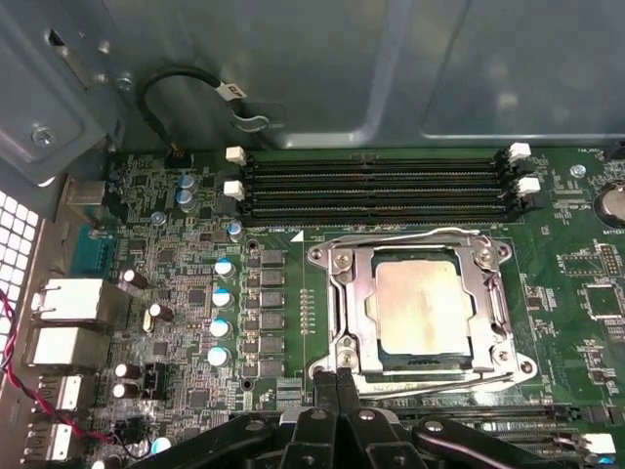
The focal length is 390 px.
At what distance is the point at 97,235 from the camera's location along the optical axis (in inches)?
7.57

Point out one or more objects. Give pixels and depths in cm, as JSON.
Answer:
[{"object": "seated cpu", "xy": [418, 305], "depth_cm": 17.7}]

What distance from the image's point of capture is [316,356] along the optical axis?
176 millimetres

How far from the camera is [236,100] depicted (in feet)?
0.60

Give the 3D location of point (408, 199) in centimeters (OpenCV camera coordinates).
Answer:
(5.1, -2.0, 20.2)

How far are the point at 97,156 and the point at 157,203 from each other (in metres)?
0.04

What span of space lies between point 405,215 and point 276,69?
94 mm

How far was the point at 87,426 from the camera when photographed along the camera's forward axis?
6.37 inches

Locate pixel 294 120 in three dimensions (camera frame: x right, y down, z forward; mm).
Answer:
(-8, -62, 203)

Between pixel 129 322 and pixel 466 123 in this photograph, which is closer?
pixel 129 322

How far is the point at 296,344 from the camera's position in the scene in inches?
6.99

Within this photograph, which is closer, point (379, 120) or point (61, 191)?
point (61, 191)

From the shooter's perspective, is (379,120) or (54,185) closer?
(54,185)

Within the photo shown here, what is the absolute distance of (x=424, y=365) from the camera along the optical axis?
0.561 feet

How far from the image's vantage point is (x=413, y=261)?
18.5 centimetres

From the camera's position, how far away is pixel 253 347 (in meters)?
0.18

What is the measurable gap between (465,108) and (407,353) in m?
0.12

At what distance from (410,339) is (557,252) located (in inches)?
3.64
